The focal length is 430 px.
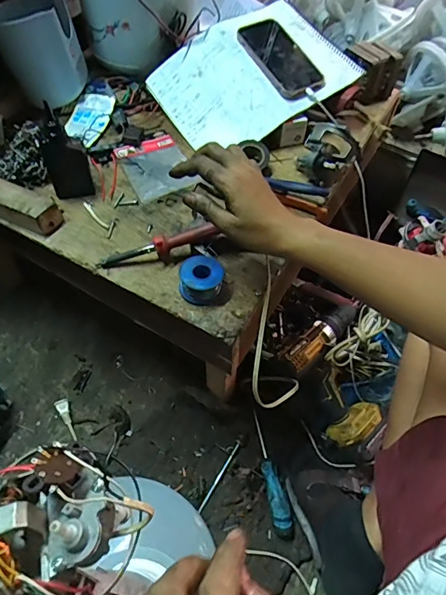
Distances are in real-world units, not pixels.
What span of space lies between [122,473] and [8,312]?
1.368 ft

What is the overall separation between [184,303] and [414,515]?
0.348 metres

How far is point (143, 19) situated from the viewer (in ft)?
2.272

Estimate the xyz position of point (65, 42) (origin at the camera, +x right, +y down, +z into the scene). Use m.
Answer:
(-0.245, -0.397, 0.666)

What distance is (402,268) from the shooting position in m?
0.399

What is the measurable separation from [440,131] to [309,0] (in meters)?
0.412

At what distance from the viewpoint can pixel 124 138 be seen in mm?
693

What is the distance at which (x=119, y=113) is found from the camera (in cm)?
71.7

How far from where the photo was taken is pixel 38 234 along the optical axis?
58.1cm

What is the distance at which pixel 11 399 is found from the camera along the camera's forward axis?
2.590 feet

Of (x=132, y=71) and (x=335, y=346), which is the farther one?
(x=132, y=71)

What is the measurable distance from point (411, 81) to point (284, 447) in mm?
835

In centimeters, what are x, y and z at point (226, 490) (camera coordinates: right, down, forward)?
(0.6, 31.3, 69.4)

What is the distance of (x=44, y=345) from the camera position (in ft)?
2.809

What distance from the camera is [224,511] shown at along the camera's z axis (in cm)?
67.7

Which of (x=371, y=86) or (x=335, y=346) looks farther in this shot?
(x=371, y=86)

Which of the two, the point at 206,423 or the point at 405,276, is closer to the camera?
the point at 405,276

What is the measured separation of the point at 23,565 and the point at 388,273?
37.0cm

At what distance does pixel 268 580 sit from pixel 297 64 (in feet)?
2.600

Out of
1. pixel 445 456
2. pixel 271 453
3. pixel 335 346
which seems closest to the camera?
pixel 445 456

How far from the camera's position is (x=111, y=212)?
615 mm

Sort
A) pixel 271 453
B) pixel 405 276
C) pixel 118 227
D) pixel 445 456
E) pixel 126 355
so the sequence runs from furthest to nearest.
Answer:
pixel 126 355 > pixel 271 453 > pixel 118 227 > pixel 445 456 > pixel 405 276

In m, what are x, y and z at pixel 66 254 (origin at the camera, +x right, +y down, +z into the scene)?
(-0.206, -0.057, 0.563)
